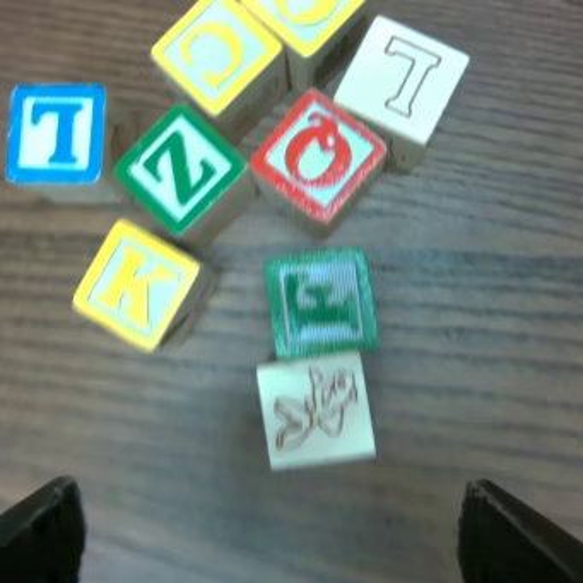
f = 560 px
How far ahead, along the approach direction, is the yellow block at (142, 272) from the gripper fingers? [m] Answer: about 0.080 meters
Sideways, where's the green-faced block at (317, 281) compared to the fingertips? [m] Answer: right 0.013 meters
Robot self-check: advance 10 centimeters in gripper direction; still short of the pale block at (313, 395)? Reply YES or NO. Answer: NO
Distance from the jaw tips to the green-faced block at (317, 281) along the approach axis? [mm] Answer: about 75 millimeters
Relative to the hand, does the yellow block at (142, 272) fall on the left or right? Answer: left
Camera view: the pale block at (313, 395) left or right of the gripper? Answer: right
